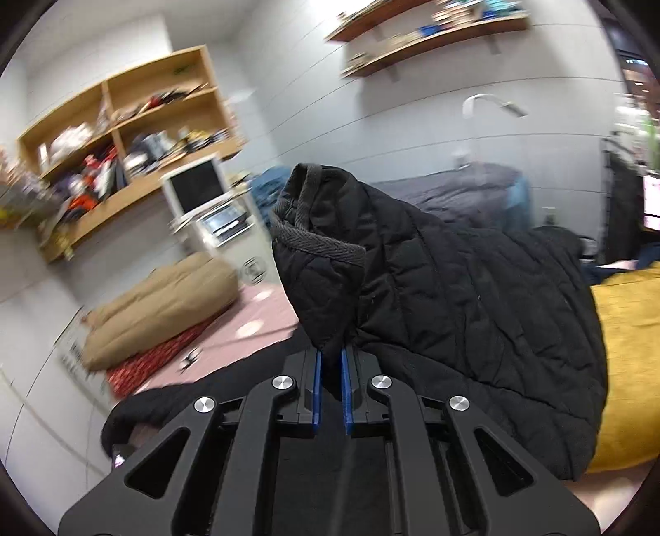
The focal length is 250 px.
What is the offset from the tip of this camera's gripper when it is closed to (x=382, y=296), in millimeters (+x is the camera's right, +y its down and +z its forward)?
(36, -19, 25)

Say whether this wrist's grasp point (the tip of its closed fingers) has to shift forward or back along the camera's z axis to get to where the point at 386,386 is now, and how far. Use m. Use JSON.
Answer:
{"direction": "back", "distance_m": 0.054}

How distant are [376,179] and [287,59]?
4.462 ft

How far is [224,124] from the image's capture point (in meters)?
1.26

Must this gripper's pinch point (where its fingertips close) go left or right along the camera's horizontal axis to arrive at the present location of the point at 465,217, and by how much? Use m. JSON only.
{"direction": "right", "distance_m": 0.452}

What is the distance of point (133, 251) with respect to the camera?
1234mm

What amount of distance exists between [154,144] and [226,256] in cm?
78.8

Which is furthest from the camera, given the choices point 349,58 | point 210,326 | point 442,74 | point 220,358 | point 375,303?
point 349,58

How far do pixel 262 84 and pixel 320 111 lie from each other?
0.88 metres

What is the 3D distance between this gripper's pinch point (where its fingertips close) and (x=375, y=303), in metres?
0.04

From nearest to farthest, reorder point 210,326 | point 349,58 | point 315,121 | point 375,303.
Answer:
point 375,303
point 210,326
point 349,58
point 315,121

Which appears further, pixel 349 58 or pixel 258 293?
pixel 349 58

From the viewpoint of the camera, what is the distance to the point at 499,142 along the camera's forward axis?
93.1cm

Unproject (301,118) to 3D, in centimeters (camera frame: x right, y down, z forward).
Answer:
(-18.9, -130.4, 191.9)

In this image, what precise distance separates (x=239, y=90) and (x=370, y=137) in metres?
1.63

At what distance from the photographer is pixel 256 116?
2.24 meters

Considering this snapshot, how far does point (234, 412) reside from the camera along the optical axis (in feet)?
0.23

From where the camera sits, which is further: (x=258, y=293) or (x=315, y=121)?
(x=315, y=121)

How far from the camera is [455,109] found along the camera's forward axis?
101.6 cm

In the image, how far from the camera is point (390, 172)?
1591mm

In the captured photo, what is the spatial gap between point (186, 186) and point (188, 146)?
286mm

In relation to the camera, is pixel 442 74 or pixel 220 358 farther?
pixel 442 74

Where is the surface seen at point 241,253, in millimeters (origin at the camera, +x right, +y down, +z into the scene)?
(-402, -70, 1194)

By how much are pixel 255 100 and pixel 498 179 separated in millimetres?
2499

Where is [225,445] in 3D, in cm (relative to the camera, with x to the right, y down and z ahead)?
(-3.1, 5.7, 6.1)

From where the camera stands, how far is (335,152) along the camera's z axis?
73.42 inches

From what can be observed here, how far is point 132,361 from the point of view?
0.50 m
